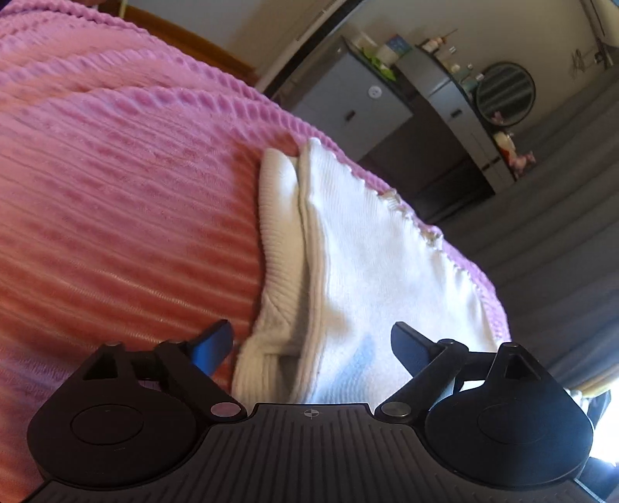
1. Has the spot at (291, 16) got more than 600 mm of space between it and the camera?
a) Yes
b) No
a
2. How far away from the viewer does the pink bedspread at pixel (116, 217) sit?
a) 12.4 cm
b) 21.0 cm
a
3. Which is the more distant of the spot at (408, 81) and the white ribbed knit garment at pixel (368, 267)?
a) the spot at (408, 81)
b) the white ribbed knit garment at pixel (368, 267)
a
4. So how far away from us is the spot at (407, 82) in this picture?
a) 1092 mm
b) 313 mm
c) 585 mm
a
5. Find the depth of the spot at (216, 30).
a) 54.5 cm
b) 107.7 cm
b
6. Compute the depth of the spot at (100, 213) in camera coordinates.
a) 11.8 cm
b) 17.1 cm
a
